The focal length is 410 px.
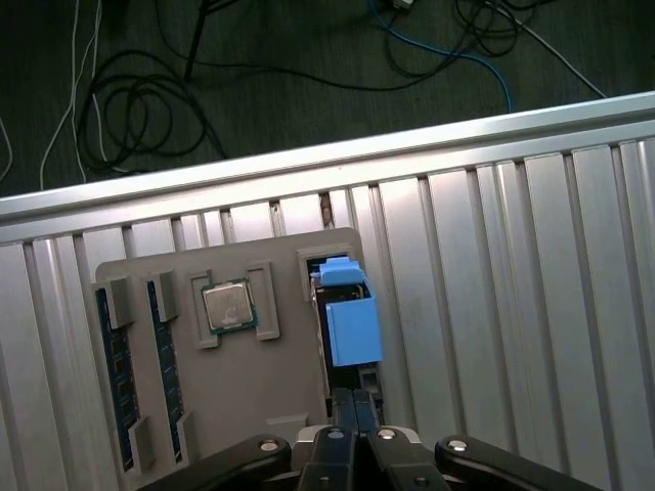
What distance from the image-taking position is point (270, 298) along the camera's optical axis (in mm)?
304

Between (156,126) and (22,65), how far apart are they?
0.434m

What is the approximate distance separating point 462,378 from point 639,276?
0.168 meters

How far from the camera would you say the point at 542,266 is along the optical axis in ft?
1.071

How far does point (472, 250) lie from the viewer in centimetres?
32.5

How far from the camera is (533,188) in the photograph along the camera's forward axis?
1.065ft

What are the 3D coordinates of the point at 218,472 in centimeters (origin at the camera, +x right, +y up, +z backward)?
(-2.6, -5.2, -9.5)

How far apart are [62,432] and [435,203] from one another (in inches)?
13.85

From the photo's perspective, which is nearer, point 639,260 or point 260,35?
point 639,260

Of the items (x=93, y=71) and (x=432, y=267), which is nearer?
(x=432, y=267)

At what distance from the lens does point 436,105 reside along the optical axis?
1.163 m

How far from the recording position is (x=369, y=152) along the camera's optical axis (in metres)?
0.320

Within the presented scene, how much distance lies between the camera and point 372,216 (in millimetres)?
323

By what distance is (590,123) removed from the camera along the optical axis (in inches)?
12.71

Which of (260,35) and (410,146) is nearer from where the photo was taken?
(410,146)

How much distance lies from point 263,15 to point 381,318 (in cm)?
112.2

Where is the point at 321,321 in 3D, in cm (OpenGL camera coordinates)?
(-0.2, -2.9, -16.6)
